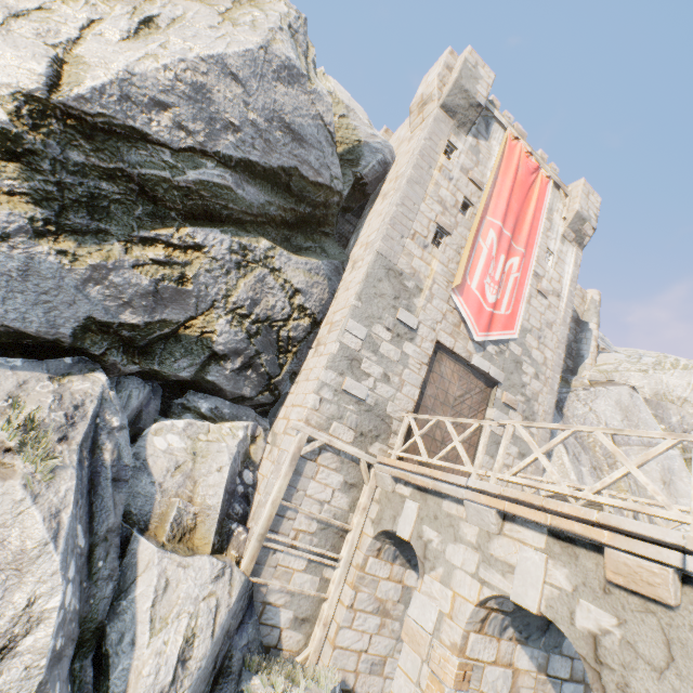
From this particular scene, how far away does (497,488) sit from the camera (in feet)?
18.9

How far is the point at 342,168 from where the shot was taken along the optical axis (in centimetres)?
1206

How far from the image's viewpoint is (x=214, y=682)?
622 cm

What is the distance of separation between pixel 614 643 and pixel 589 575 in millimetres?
669

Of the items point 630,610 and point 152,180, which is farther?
point 152,180

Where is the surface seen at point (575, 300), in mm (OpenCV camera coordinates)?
(13363, -2685, 20219)

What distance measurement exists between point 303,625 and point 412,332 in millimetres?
7662

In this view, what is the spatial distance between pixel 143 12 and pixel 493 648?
1488cm

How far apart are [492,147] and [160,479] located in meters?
15.3

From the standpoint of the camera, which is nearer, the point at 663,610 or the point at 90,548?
the point at 663,610

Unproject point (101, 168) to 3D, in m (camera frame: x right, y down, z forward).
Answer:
(-4.87, -3.53, 6.88)

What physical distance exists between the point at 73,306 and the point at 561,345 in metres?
15.4

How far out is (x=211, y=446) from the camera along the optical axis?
26.3 ft

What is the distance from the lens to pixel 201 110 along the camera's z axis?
25.9 ft

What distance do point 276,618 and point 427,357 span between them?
740cm

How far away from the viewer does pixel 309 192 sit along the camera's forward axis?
35.8 feet

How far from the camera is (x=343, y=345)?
9133 millimetres

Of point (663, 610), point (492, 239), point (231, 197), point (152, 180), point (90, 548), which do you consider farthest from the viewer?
point (492, 239)

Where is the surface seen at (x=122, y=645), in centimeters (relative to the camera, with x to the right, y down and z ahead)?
(-337, 452, 523)

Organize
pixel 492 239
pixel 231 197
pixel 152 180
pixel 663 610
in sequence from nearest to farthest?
1. pixel 663 610
2. pixel 152 180
3. pixel 231 197
4. pixel 492 239

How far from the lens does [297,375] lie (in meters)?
10.4

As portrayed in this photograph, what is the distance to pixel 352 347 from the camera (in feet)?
30.4

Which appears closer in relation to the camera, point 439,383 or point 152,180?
point 152,180
